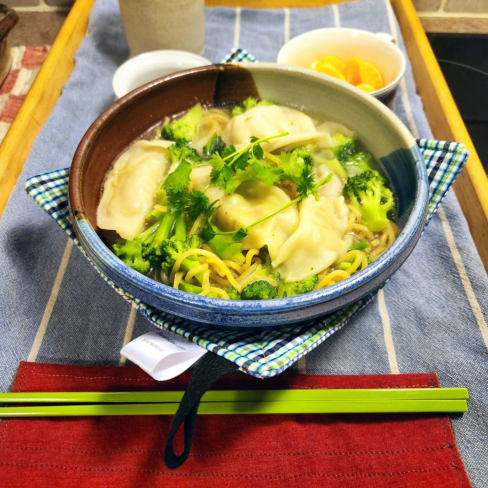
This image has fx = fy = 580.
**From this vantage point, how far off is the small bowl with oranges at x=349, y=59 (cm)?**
Looks like 46.5 cm.

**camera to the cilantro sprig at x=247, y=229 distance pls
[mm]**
I'd estimate 303 mm.

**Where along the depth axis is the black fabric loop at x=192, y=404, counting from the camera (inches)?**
Around 10.5 in.

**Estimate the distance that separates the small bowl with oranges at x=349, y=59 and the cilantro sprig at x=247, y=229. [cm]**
About 22.9 cm, straight-line.

